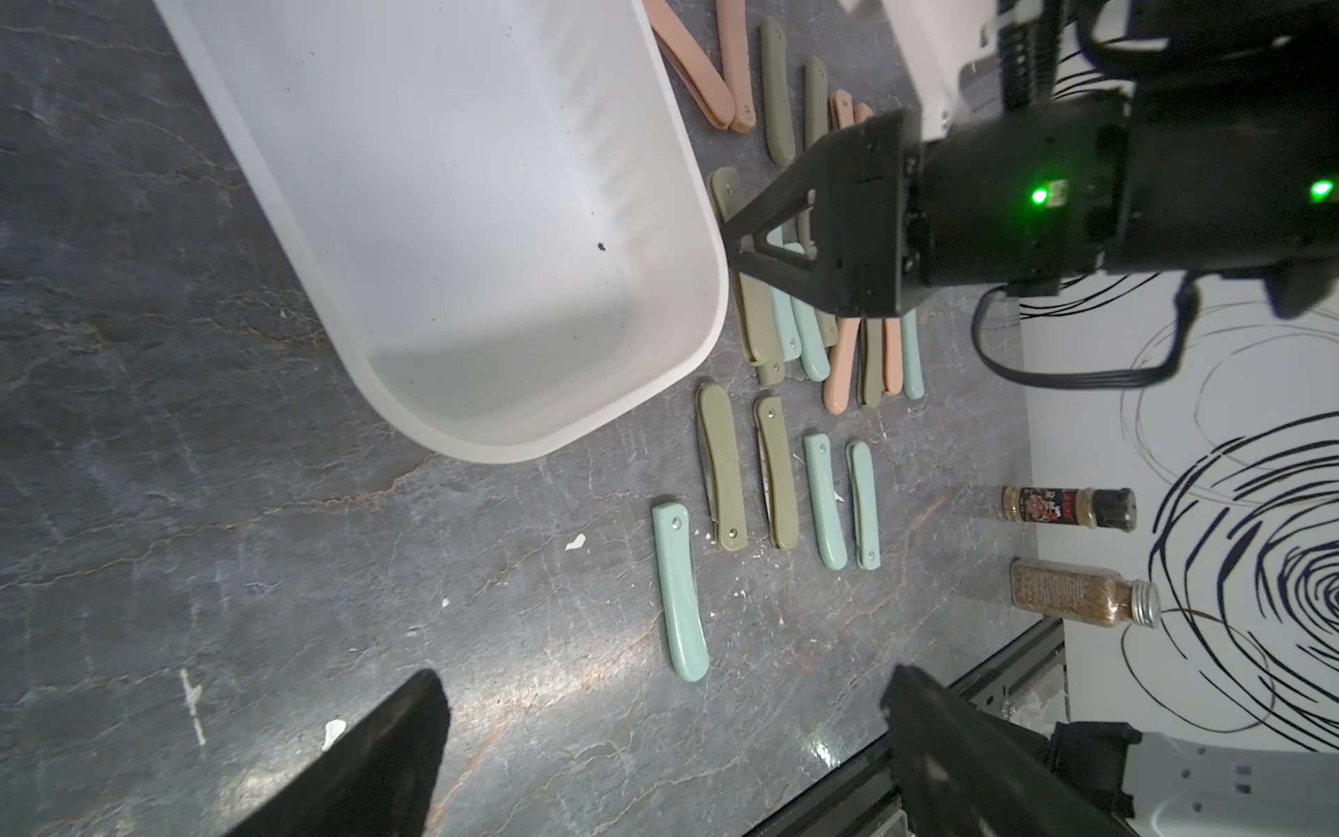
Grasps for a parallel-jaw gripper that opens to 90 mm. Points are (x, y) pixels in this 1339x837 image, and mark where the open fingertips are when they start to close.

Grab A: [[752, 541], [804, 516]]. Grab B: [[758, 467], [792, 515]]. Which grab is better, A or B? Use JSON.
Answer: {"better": "A", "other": "slips"}

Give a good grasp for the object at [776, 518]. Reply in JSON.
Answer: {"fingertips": [[752, 499], [798, 486]]}

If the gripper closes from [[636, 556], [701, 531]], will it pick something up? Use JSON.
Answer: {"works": true}

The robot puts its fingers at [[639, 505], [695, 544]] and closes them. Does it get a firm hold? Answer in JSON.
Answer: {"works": false, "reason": "slips"}

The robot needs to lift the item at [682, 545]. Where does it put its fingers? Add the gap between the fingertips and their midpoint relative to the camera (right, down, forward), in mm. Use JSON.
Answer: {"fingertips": [[628, 607], [715, 563]], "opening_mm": 63, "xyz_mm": [7, 87, 271]}

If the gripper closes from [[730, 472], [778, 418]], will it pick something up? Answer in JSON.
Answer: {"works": false, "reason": "finger_hits_object"}

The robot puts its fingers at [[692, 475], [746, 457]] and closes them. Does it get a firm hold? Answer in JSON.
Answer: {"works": true}

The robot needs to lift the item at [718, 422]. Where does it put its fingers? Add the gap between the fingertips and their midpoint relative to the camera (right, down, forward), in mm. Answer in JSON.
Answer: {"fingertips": [[695, 474], [743, 458]], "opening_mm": 41, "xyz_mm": [36, 25, 296]}

